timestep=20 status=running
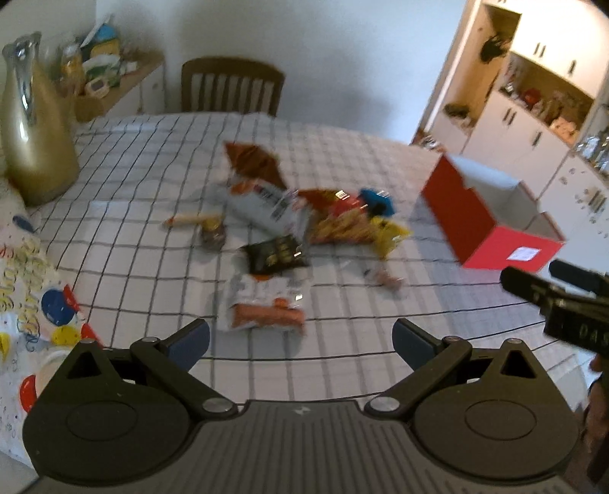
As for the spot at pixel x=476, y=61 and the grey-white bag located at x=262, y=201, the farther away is the spot at pixel x=476, y=61.
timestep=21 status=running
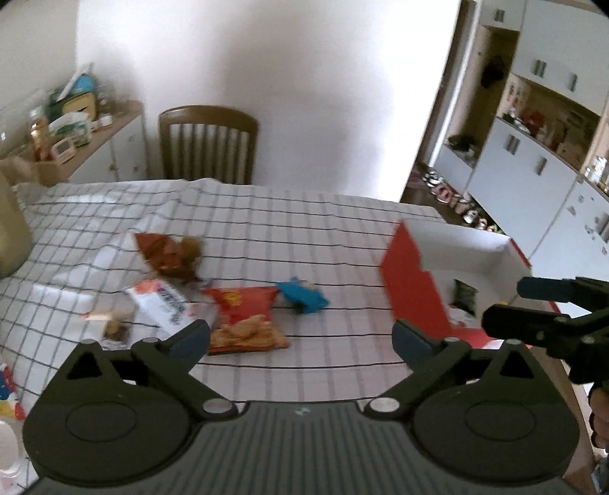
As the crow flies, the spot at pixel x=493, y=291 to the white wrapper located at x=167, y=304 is 600 mm.
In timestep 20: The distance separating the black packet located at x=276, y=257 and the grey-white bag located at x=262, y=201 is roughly 92 mm.
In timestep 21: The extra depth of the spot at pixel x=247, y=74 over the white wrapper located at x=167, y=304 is 636 mm.
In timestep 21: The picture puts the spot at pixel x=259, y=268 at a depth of 454 mm.
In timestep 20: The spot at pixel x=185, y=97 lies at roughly 1046 mm from the camera.
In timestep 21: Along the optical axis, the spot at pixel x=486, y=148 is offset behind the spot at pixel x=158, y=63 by 1176 mm.
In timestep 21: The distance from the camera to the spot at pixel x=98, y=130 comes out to 755 mm.
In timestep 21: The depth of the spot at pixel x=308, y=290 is 372 mm.
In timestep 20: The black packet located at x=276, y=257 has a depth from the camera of 338 mm.
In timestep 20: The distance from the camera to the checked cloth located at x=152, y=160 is 457 mm.
